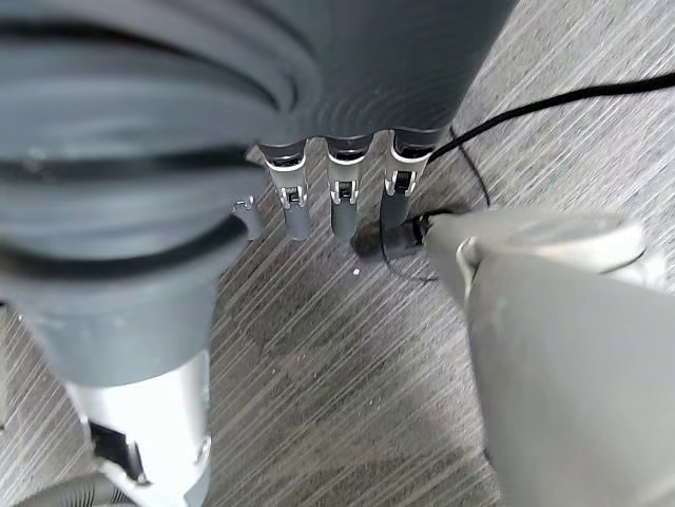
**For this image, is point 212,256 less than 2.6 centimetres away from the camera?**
no

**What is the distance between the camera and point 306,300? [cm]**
61.4 centimetres

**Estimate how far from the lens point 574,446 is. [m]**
0.104 metres

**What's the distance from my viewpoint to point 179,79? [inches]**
1.7 inches

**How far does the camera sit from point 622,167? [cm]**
45.8 centimetres

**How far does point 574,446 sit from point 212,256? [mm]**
123 millimetres

